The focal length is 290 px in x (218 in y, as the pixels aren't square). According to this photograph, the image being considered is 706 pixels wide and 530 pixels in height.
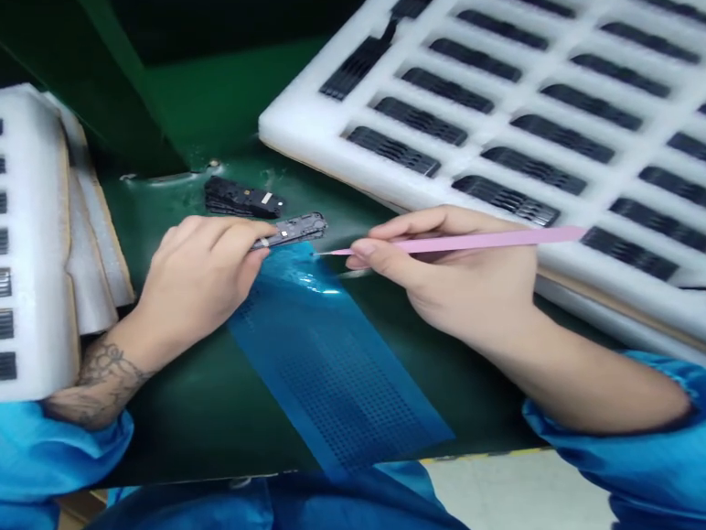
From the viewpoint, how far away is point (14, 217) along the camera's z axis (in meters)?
0.116

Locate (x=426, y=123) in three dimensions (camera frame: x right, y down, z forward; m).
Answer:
(0.046, -0.130, 0.238)

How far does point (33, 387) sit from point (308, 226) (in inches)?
9.22

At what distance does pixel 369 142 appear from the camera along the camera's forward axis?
0.224m

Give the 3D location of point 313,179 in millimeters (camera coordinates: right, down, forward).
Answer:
(-35, -101, 265)

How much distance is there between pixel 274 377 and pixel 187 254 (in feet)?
0.517

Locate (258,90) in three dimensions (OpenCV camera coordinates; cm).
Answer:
(-8.5, -21.2, 26.0)

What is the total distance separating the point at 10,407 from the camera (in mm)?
110

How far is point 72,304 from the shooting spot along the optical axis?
143 millimetres

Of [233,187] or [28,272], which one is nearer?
[28,272]

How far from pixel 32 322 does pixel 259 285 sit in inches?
6.44

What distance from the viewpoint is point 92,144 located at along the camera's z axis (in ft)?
0.682

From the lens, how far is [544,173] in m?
0.255

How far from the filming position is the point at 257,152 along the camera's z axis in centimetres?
25.4

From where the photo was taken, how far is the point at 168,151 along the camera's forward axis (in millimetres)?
227

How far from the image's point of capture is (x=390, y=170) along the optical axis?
0.217m

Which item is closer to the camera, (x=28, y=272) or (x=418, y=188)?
(x=28, y=272)

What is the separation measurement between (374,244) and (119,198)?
229mm

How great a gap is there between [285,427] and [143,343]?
0.510 ft

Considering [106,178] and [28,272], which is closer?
[28,272]

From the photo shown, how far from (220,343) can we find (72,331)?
115 millimetres
